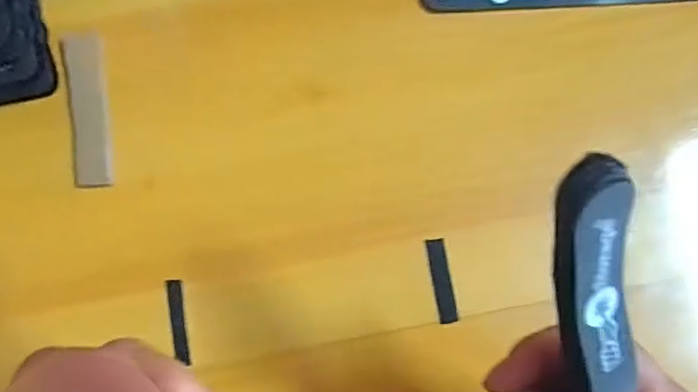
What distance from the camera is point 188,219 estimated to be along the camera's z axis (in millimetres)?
337

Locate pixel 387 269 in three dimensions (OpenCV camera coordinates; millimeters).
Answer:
(21, 42, 339)

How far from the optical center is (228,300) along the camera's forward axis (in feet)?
1.089

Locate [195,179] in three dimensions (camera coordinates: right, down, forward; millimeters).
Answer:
(-86, -8, 341)

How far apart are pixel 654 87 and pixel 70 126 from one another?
0.331 meters

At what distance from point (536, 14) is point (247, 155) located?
7.20 inches

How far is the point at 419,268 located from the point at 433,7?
150 mm

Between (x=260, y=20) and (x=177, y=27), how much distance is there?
0.046 meters

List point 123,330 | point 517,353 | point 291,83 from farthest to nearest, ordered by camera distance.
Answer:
point 291,83, point 123,330, point 517,353

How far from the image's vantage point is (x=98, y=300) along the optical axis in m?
0.323

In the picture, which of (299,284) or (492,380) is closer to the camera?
(492,380)

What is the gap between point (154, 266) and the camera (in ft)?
1.082

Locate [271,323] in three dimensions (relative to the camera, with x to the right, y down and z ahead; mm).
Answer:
(-44, 72, 331)

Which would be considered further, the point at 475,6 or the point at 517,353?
the point at 475,6

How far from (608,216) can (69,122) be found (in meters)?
0.296

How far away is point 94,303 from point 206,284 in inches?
2.39

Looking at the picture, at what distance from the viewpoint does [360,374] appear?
0.323 meters

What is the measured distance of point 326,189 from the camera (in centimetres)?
34.8

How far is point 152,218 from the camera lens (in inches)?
13.19

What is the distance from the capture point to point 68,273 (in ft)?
1.079

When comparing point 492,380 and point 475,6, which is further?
point 475,6

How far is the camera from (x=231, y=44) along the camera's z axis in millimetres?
353

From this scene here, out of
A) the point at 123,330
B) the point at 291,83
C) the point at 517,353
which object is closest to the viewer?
the point at 517,353
